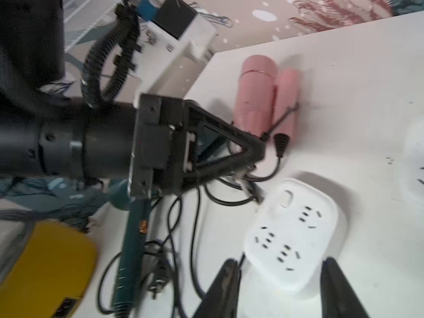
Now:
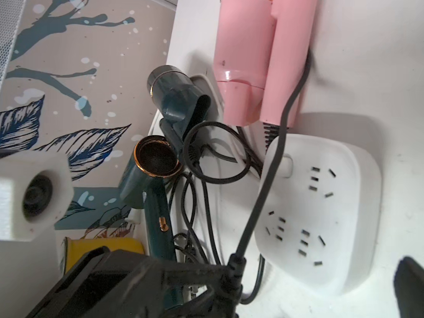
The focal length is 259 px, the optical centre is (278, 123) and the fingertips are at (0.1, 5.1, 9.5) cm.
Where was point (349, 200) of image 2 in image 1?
[325, 233]
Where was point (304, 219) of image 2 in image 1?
[289, 238]
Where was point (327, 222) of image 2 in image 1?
[305, 244]
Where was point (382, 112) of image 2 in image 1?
[352, 184]
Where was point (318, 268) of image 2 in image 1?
[289, 272]
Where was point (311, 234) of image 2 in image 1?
[290, 249]
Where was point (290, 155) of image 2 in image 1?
[292, 193]
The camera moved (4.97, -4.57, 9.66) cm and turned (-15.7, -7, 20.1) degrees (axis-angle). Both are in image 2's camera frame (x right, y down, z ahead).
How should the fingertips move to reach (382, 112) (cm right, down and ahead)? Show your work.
In image 1: (352, 184)
Lens distortion: small, but non-square pixels can throw off triangulation
Depth by eye ~ 18.8 cm
Right of the camera = (x - centre x) * depth / focal length = (382 - 278) * 18.8 / 259 = 7.5 cm
Down from the camera = (y - centre y) * depth / focal length = (112 - 123) * 18.8 / 259 = -0.8 cm
From the fingertips = (right, down, depth) - fingertips = (7.5, -0.8, 18.8) - (0.1, 5.1, 9.5) = (7.4, -5.9, 9.3) cm
Between the fingers? no
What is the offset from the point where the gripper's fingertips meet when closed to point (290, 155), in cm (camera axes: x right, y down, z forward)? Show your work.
In image 1: (292, 193)
Lens distortion: small, but non-square pixels can throw off triangulation
Depth by eye ~ 20.7 cm
Right of the camera ~ 0.9 cm
Down from the camera ~ 2.4 cm
From the fingertips = (right, down, depth) - fingertips = (0.9, 2.4, 20.7) - (0.1, 5.1, 9.5) = (0.8, -2.7, 11.2) cm
Between the fingers? no
